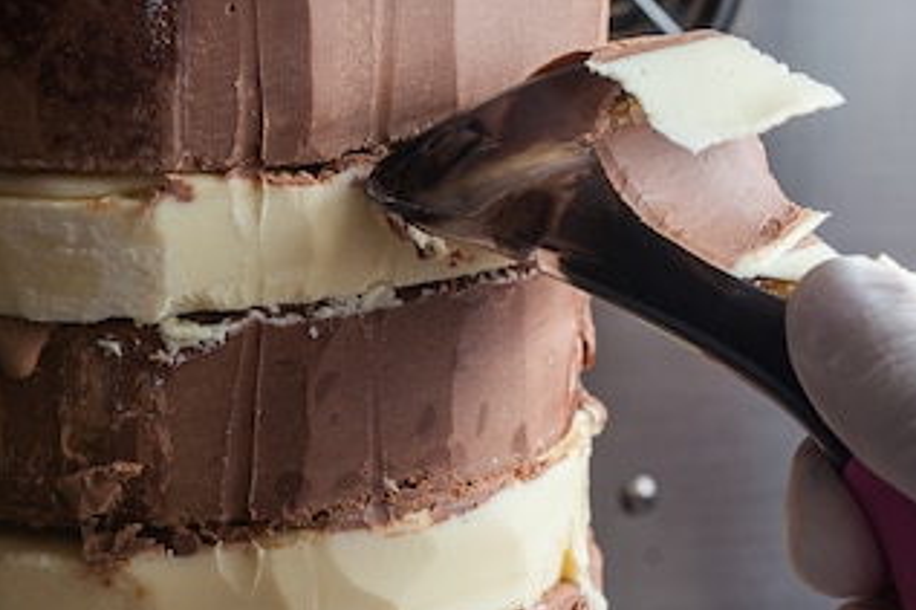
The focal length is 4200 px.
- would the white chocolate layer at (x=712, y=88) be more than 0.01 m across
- Yes
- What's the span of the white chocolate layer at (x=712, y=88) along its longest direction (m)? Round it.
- It's about 0.05 m long.
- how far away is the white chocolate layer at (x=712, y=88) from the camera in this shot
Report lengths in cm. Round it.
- About 78 cm from the camera.
